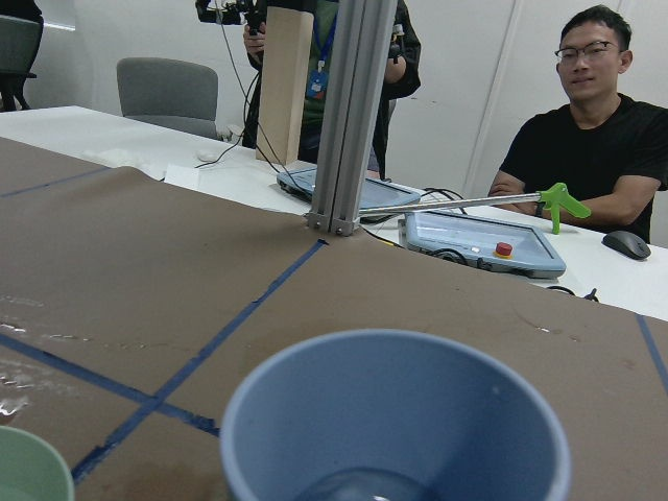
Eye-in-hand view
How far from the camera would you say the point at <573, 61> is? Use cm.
~126.7 cm

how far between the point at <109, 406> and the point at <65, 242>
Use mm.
~275 mm

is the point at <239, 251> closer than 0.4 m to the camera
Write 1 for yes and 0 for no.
0

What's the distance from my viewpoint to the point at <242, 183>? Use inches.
~45.1 in

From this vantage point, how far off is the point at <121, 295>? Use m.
~0.453 m

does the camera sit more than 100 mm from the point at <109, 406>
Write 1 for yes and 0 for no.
1

